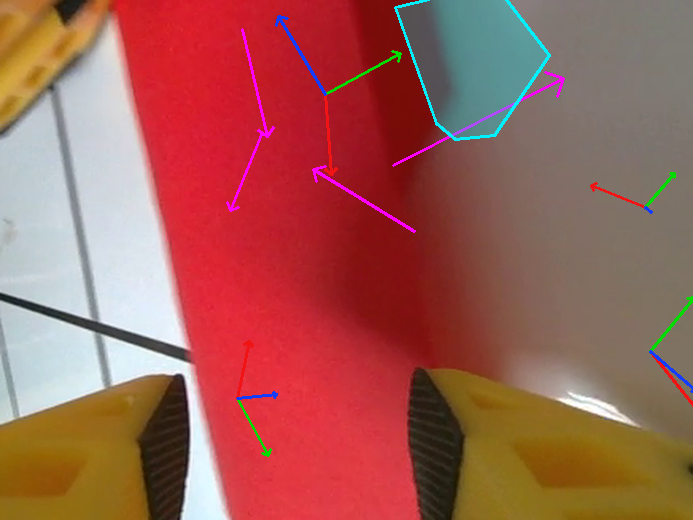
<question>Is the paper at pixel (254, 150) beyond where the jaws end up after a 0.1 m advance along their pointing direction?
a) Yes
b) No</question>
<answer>b</answer>
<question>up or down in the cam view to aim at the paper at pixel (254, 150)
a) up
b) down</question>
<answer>a</answer>
